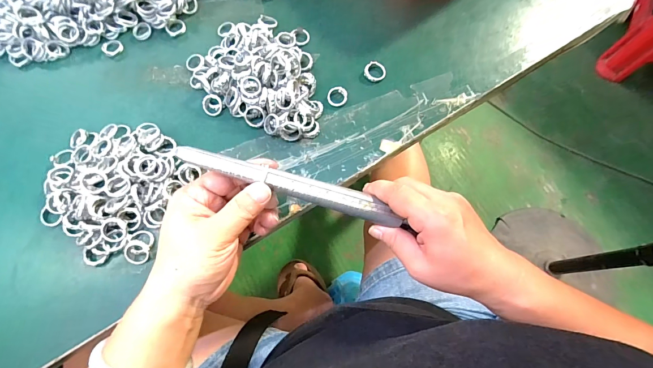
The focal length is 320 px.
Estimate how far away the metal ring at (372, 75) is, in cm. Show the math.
Edge pixels: (363, 72), (386, 72)
Real size ≈ 2.5 cm
Apparent size = 386 − 363 = 23 px
Distance = focal length × real size / apparent size = 320 × 2.5 / 23 = 34.8 cm
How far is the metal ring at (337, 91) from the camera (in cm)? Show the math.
Edge pixels: (326, 96), (347, 96)
Real size ≈ 2.2 cm
Apparent size = 347 − 326 = 21 px
Distance = focal length × real size / apparent size = 320 × 2.2 / 21 = 33.5 cm
